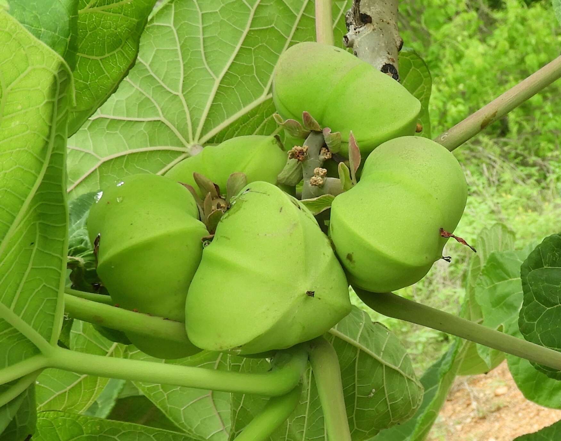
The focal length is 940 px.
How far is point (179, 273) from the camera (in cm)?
22.3
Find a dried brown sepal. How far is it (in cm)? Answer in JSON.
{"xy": [292, 126], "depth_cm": 24.3}
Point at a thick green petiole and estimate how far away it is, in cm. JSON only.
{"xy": [189, 373], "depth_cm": 21.1}
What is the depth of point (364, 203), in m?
0.21
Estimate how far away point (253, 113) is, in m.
0.34
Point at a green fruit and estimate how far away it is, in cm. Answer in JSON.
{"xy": [148, 251], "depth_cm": 22.1}
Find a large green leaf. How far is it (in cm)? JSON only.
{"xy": [471, 301], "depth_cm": 38.2}
